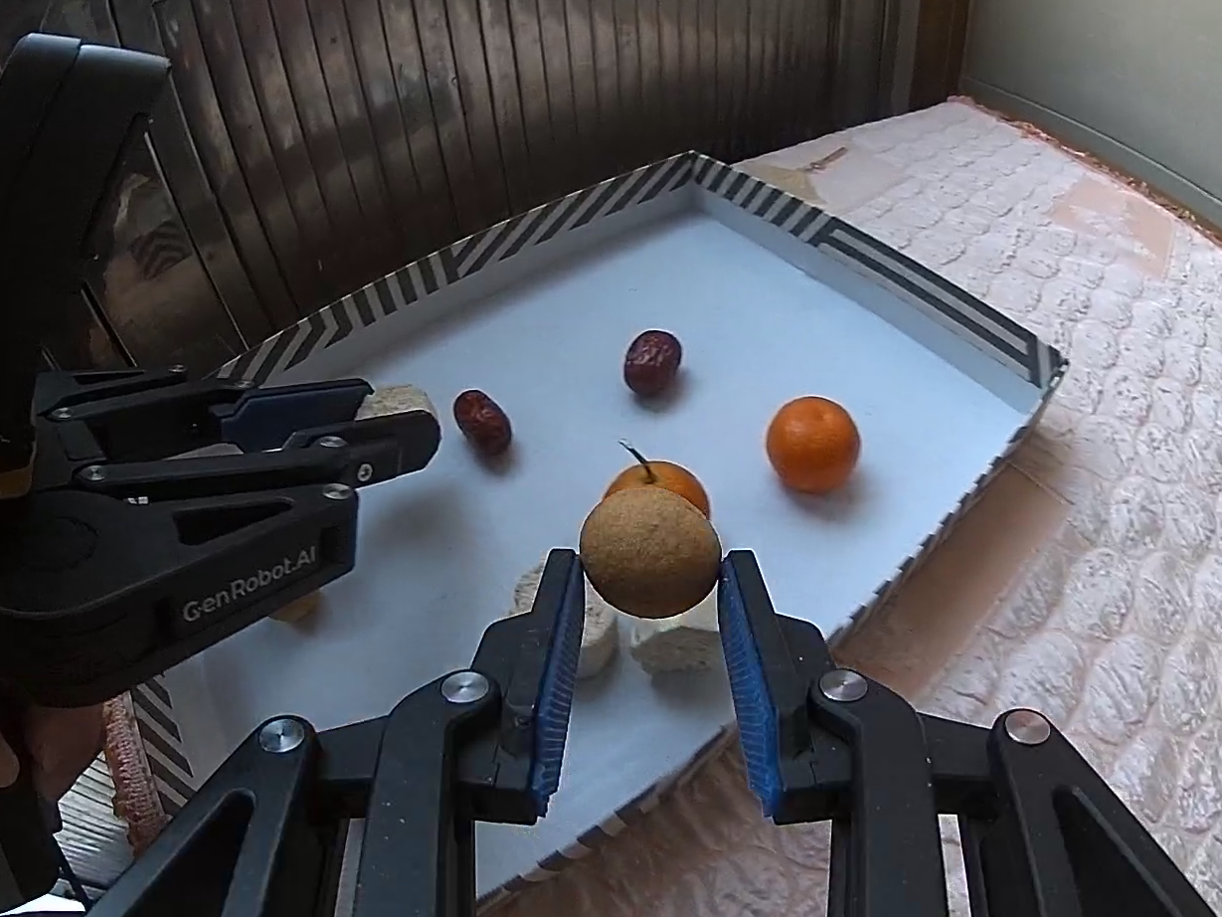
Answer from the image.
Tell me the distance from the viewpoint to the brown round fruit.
Approx. 11.3 cm.
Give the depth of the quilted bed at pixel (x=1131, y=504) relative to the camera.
Approx. 18.7 cm.
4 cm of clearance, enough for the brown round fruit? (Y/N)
Y.
